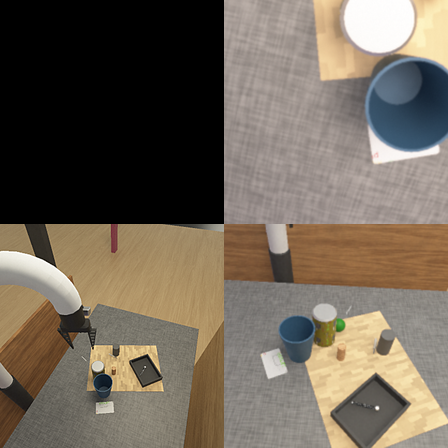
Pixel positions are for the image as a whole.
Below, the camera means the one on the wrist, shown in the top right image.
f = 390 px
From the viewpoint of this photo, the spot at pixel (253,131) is 47.9 cm away.
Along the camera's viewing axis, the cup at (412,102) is 45.3 cm out.
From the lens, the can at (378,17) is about 31.7 cm away.
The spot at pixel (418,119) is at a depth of 41.3 cm.
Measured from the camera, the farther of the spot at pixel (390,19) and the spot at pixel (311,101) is the spot at pixel (311,101).
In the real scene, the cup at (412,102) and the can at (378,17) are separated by 16.1 cm, point to point.
